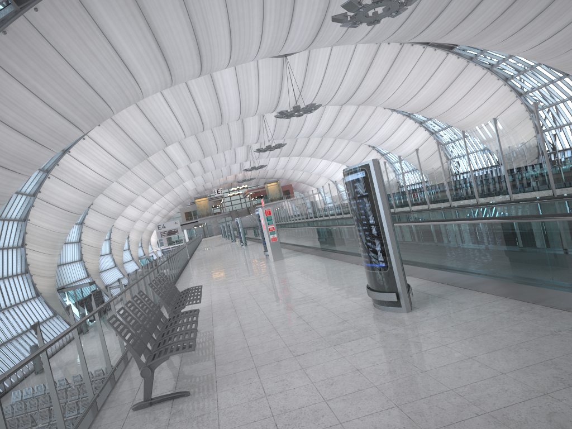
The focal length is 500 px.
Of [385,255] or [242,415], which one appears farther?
[385,255]

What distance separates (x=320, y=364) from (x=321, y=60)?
135ft

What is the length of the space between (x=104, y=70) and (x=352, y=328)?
78.1ft

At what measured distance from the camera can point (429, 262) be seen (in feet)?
25.0

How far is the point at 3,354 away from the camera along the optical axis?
3.37m

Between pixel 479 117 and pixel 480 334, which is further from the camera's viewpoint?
pixel 479 117

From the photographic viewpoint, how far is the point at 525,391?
10.6 feet

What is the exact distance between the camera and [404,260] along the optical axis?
28.3ft

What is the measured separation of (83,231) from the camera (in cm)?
5996

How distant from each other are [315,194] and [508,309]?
51.6 ft

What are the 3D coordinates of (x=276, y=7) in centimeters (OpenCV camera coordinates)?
(-50, -1118, 2675)

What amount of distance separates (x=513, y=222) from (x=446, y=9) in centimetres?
2877

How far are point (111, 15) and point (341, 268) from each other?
60.3 feet

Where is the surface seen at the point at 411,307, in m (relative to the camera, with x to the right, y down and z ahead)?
(1.54, 1.14, 6.06)

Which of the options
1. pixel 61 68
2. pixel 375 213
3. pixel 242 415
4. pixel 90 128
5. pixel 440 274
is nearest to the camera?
pixel 242 415

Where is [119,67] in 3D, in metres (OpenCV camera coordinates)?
(-8.72, -7.67, 25.91)

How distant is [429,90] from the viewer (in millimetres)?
48023

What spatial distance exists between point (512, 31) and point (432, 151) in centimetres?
2774

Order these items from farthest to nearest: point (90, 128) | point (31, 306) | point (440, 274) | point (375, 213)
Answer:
point (31, 306)
point (90, 128)
point (440, 274)
point (375, 213)

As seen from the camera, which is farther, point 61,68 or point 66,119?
point 66,119

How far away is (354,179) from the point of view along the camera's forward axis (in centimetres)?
624

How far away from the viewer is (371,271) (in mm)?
6334

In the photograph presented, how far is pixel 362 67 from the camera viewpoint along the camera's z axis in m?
44.7
